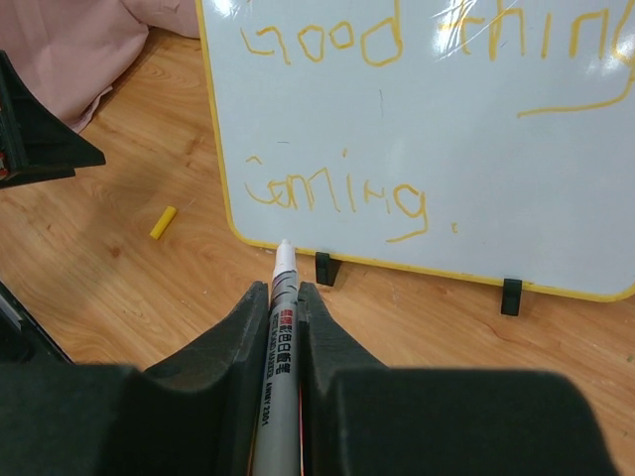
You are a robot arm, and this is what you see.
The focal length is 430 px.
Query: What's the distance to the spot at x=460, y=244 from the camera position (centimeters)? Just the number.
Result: 34.2
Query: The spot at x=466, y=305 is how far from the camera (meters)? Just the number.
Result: 0.368
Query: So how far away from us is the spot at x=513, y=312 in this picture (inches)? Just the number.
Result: 13.4
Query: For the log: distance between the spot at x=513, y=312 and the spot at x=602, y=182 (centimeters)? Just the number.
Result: 11.5
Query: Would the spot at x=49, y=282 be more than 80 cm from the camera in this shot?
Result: no
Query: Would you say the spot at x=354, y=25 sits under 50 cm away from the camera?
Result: yes
